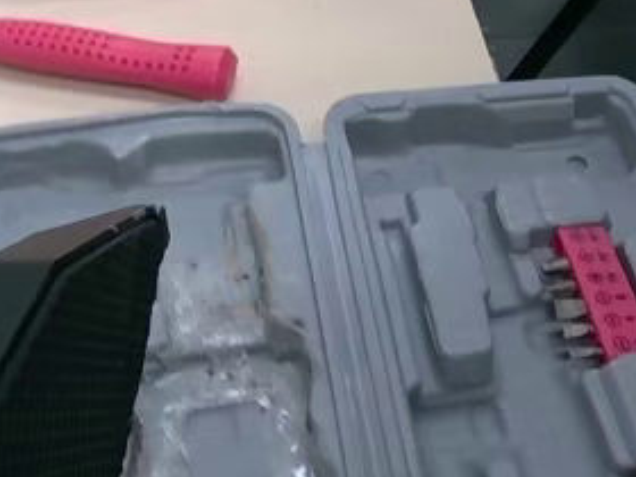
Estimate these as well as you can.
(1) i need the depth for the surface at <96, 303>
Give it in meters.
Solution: about 0.084 m
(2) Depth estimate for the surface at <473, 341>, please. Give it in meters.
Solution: about 0.256 m
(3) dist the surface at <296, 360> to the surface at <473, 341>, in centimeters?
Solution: about 5.2 cm
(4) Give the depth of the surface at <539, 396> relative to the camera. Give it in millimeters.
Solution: about 253 mm
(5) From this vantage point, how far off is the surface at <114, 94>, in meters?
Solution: about 0.346 m
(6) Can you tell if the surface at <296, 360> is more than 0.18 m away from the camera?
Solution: yes
